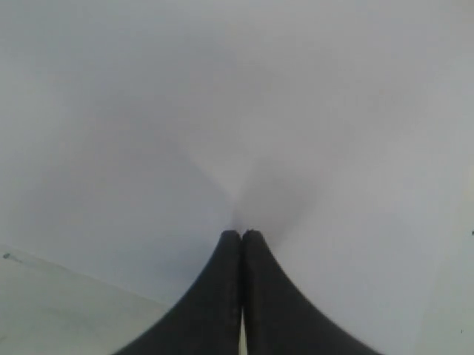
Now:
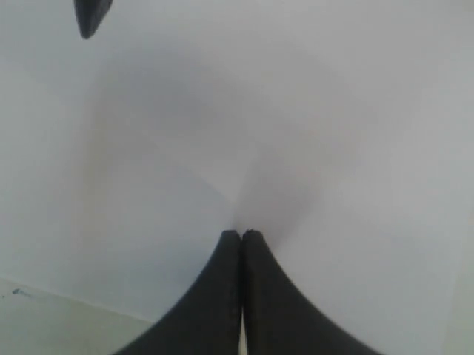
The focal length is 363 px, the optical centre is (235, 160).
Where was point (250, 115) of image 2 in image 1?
[256, 97]
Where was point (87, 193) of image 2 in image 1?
[82, 160]
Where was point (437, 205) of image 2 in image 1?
[424, 204]
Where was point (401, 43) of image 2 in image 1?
[408, 39]
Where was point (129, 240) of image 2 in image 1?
[123, 213]
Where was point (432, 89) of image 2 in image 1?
[432, 89]
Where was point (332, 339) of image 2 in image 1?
on the gripper
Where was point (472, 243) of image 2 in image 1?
[452, 243]
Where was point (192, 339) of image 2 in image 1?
on the gripper
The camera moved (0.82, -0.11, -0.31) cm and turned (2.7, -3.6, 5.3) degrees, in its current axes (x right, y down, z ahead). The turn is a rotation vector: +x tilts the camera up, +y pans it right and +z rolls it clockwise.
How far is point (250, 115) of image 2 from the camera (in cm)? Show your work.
Same point in image 1: (256, 97)
Lens distortion: small
Without the rotation = (256, 97) rotated by (-2.7, 3.6, -5.3) degrees = (274, 111)
Shift in x = 274 - 250 = 24 px
Pixels from centre = 274 - 235 = 39 px
Depth = (focal length * move right - pixels from centre * move ahead) / shift = (363 * 0.82 - 39 * (-0.31)) / 24 = (297.66 - (-12.09)) / 24 = 309.75 / 24 = 12.9 cm
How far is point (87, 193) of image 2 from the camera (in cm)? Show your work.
Same point in image 1: (82, 160)
Lens distortion: small
Without the rotation = (82, 160) rotated by (-2.7, 3.6, -5.3) degrees = (109, 190)
Shift in x = 109 - 87 = 22 px
Pixels from centre = 109 - 235 = -126 px
Depth = (focal length * move right - pixels from centre * move ahead) / shift = (363 * 0.82 - (-126) * (-0.31)) / 22 = (297.66 - 39.06) / 22 = 258.6 / 22 = 11.8 cm
